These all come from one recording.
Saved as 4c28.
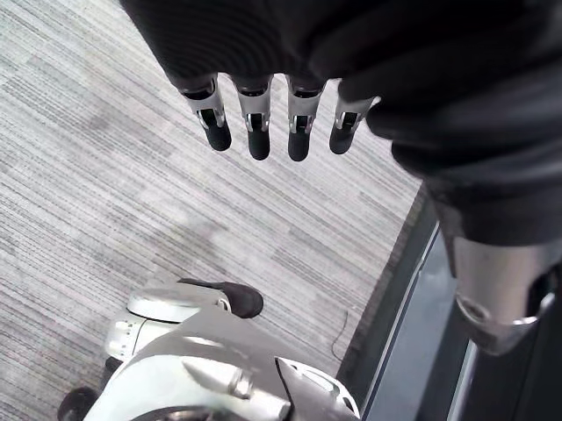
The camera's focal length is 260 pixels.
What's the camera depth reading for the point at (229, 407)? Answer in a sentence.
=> The point at (229, 407) appears at a camera distance of 13.5 cm.
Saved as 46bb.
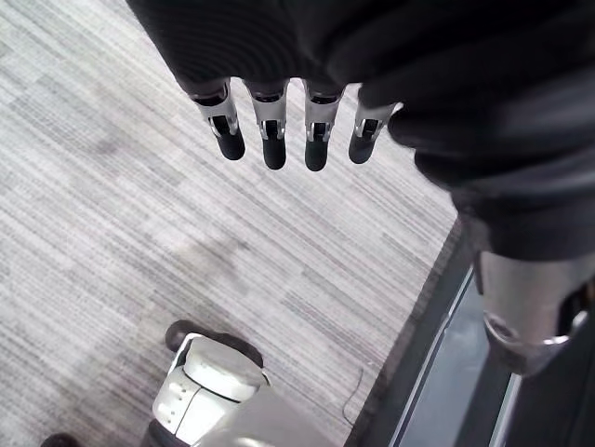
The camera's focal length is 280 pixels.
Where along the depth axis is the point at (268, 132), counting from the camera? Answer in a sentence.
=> From the lens, the point at (268, 132) is about 16.2 cm away.
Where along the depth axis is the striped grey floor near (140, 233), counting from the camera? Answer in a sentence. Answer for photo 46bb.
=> The range from the camera to the striped grey floor near (140, 233) is 55.8 cm.
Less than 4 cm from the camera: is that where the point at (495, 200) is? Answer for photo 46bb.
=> nope
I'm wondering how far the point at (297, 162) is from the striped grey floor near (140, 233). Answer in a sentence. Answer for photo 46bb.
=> The actual distance between the striped grey floor near (140, 233) and the point at (297, 162) is close to 36.6 cm.
